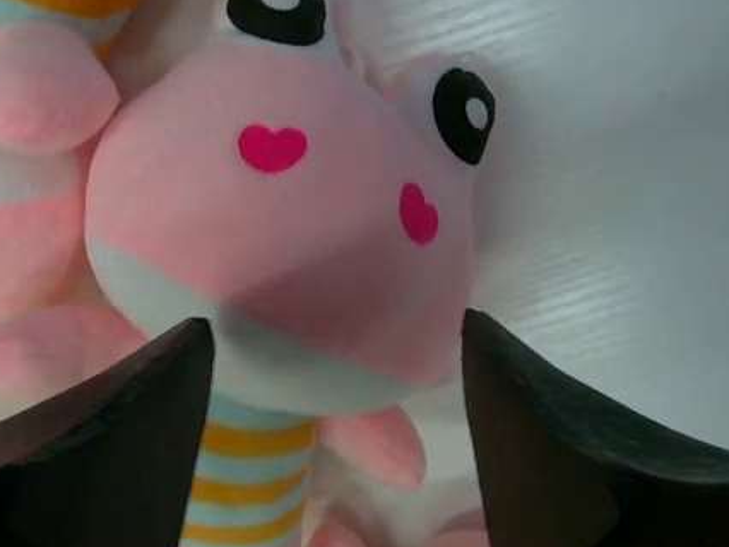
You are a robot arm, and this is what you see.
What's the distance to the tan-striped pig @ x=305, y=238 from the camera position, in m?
That's 0.16 m.
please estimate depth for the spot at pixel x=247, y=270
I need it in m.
It's about 0.16 m away.
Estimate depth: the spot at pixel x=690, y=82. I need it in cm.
21 cm from the camera.
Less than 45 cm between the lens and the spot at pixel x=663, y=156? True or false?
True.
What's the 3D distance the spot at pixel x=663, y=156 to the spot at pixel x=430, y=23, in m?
My estimate is 0.09 m.
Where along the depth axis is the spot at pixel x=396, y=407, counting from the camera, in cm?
Estimated at 22 cm.
